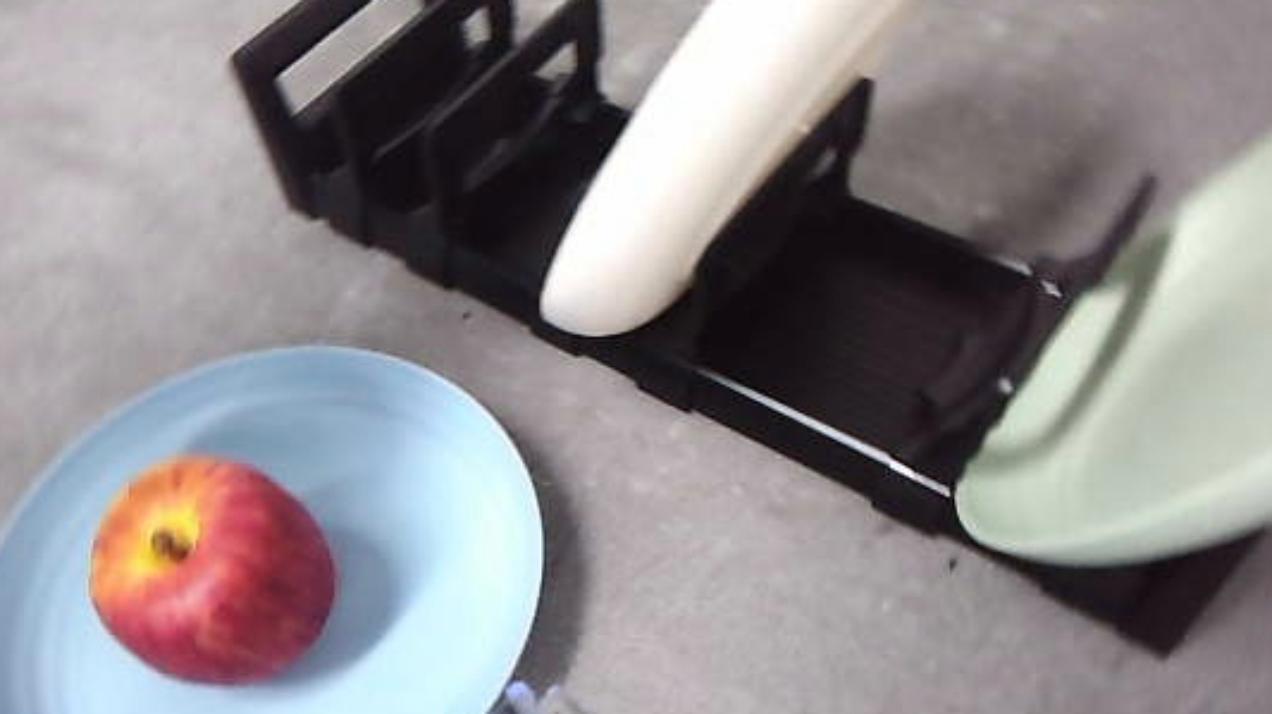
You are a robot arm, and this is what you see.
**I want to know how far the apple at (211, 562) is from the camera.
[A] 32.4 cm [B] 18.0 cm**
[A]

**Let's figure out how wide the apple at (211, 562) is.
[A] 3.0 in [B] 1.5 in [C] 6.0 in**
[A]

